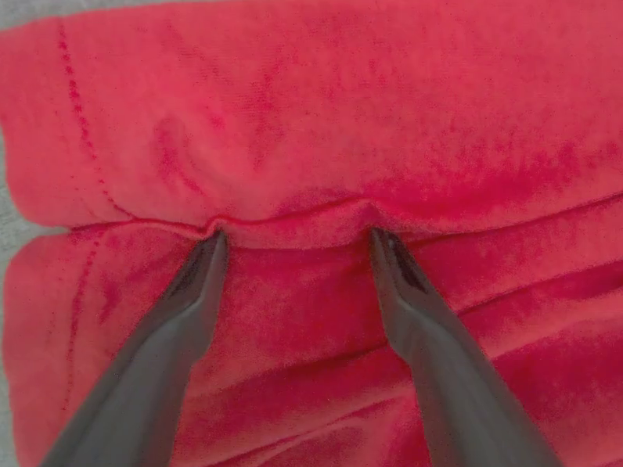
Prompt: I want the one farther from the camera, the point at (x=21, y=135) or the point at (x=124, y=418).
1. the point at (x=21, y=135) 2. the point at (x=124, y=418)
Response: 1. the point at (x=21, y=135)

Prompt: What's the z-distance of the point at (x=1, y=445) from the camera?
1. 56 millimeters 2. 174 millimeters 3. 119 millimeters 4. 82 millimeters
Response: 3. 119 millimeters

Prompt: Depth of the point at (x=1, y=157) from the viewer?
1. 86 millimeters 2. 183 millimeters
Response: 1. 86 millimeters

Prompt: What's the distance from my viewpoint to the point at (x=417, y=282)?
1. 163 millimeters 2. 305 millimeters 3. 88 millimeters
Response: 3. 88 millimeters

Prompt: how far away is the point at (x=395, y=310) from the camera in this shot
1. 126 millimeters 2. 84 millimeters
Response: 2. 84 millimeters

